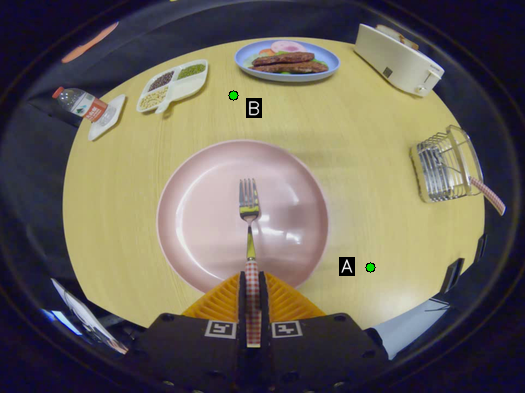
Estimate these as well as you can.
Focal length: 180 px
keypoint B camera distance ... 9.5in
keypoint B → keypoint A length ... 14.0in
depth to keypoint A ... 7.1in
